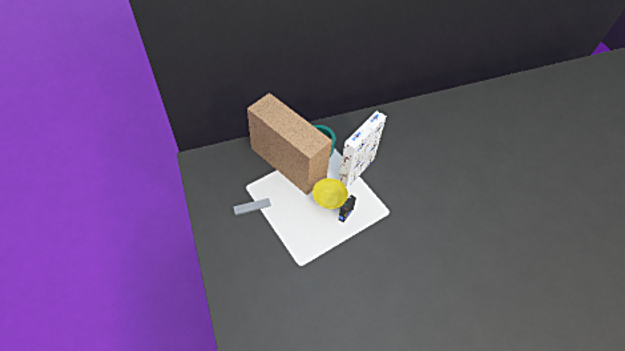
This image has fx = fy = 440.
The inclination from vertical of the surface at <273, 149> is 0°.
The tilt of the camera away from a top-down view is 34°.
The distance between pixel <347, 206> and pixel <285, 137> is 9.2 inches.
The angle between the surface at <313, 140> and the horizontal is 0°.
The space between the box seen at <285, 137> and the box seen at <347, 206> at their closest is 4.0 inches.
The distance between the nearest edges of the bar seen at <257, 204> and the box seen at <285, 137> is 3.2 inches.
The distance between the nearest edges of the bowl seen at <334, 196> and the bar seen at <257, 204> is 4.5 inches.
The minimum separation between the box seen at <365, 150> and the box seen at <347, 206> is 2.1 inches.
